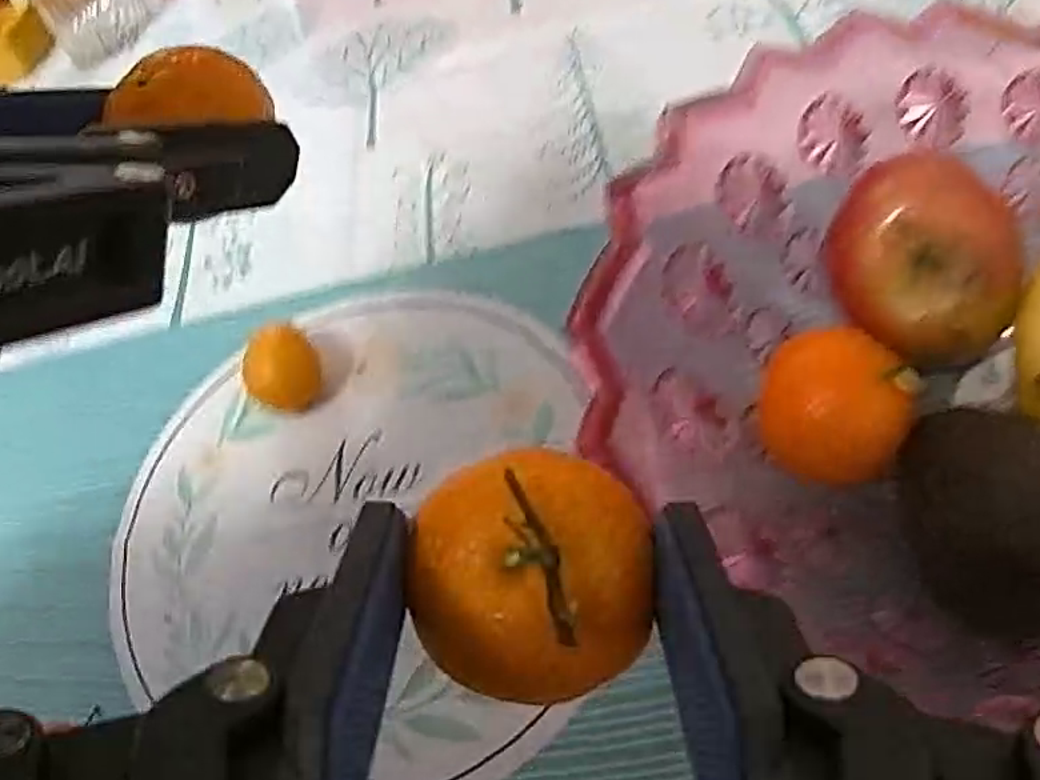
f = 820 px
How wide should I open the fingers to get around the kumquat?
Looks like 1.3 inches.

Distance, the stemmed orange at pixel (527, 568) to the plate at pixel (794, 88)?
Approximately 8.5 inches.

i need the depth for the kumquat
Somewhere near 11.5 inches.

